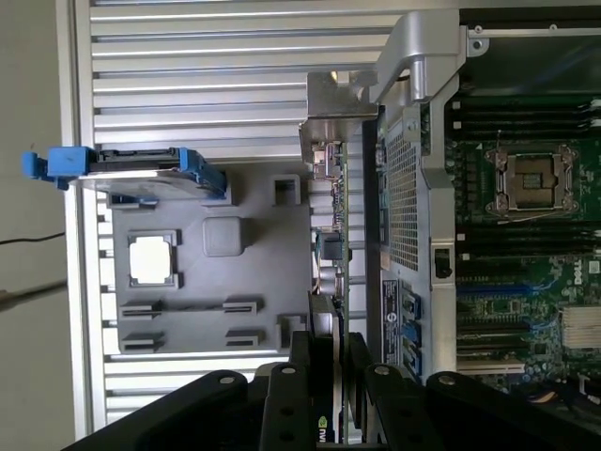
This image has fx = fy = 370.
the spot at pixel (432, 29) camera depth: 0.242 metres.
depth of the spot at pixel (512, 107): 0.391 metres.
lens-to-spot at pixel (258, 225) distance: 0.408 metres.
